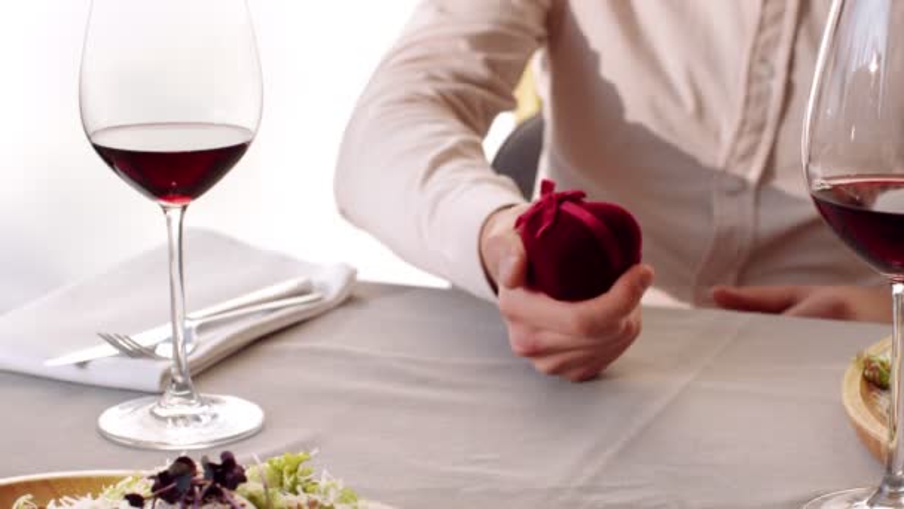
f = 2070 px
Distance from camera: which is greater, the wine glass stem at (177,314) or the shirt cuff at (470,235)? the shirt cuff
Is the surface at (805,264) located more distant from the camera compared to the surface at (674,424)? yes
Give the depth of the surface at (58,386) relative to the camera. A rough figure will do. roughly 4 ft
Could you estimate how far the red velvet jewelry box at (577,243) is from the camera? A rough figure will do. roughly 4 ft
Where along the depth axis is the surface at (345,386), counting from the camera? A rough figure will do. roughly 4 ft
